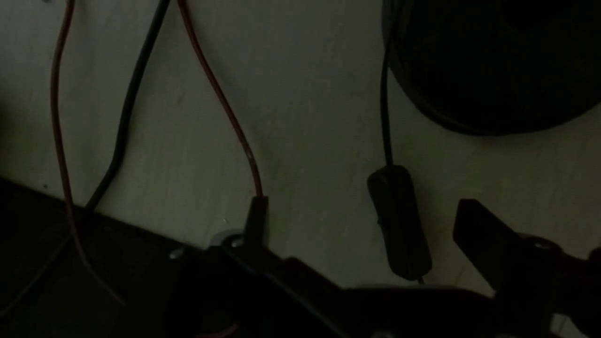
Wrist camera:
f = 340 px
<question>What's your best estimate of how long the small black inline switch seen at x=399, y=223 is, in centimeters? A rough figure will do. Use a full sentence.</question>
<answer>In real life, the small black inline switch seen at x=399, y=223 is about 6 centimeters long.</answer>
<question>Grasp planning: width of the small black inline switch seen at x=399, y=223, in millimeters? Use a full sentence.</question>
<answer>Width-wise, the small black inline switch seen at x=399, y=223 comes in at 20 millimeters.</answer>
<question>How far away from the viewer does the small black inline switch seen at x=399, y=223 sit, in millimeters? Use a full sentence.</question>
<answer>Measured from the camera, the small black inline switch seen at x=399, y=223 is 167 millimeters away.</answer>
